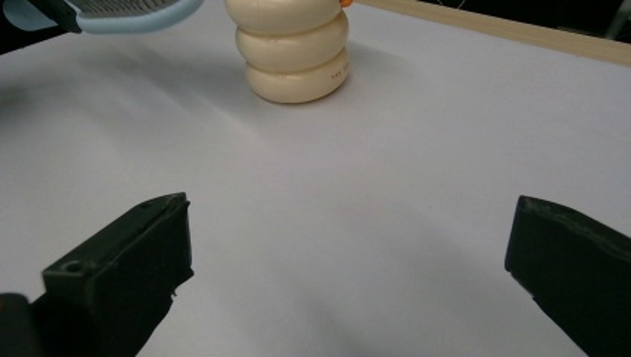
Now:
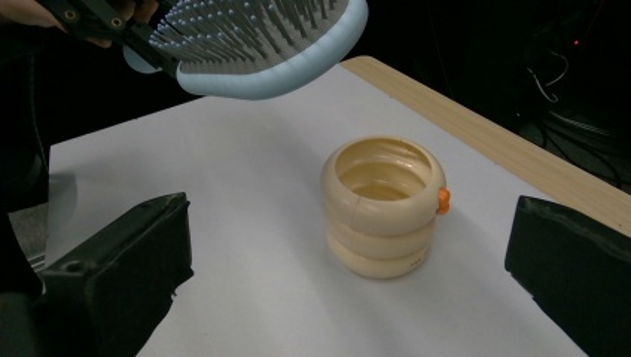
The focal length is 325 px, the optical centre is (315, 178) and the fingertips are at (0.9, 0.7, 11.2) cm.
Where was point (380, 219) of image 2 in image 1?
[287, 9]
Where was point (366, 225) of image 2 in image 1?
[277, 23]
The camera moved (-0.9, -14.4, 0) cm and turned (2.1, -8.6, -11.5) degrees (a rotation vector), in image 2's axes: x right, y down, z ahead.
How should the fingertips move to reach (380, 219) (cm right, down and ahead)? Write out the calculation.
Match in image 1: (287, 9)
Lens distortion: small
With the camera's turn undone = (287, 9) rotated by (-2.1, 8.6, 11.5) degrees = (368, 26)
Parallax in y = 26 − 219 = -193 px
Pixels from centre = 26 − 178 = -152 px
Depth = (focal length × move down − pixels from centre × move ahead) / parallax = (325 × (-14.4) − (-152) × 0) / (-193) = (-4680 − 0) / (-193) = -4680 / (-193) = 24.2 cm
Right of the camera = (x − centre x) × depth / focal length = (380 − 315) × 24.2 / 325 = 4.8 cm
Down from the camera = (y − centre y) × depth / focal length = (219 − 178) × 24.2 / 325 = 3.1 cm
From the fingertips = (right, down, depth) − fingertips = (4.8, 3.1, 24.2) − (0.9, 0.7, 11.2) = (3.9, 2.4, 13.0) cm
Between the fingers? no
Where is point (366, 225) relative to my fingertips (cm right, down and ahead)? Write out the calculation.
Match in image 1: (277, 23)
Lens distortion: small
With the camera's turn undone = (277, 23) rotated by (-2.1, 8.6, 11.5) degrees = (356, 38)
Parallax in y = 38 − 225 = -187 px
Pixels from centre = 38 − 178 = -140 px
Depth = (focal length × move down − pixels from centre × move ahead) / parallax = (325 × (-14.4) − (-140) × 0) / (-187) = (-4680 − 0) / (-187) = -4680 / (-187) = 25.0 cm
Right of the camera = (x − centre x) × depth / focal length = (366 − 315) × 25.0 / 325 = 3.9 cm
Down from the camera = (y − centre y) × depth / focal length = (225 − 178) × 25.0 / 325 = 3.6 cm
From the fingertips = (right, down, depth) − fingertips = (3.9, 3.6, 25.0) − (0.9, 0.7, 11.2) = (3.0, 2.9, 13.8) cm
Between the fingers? no
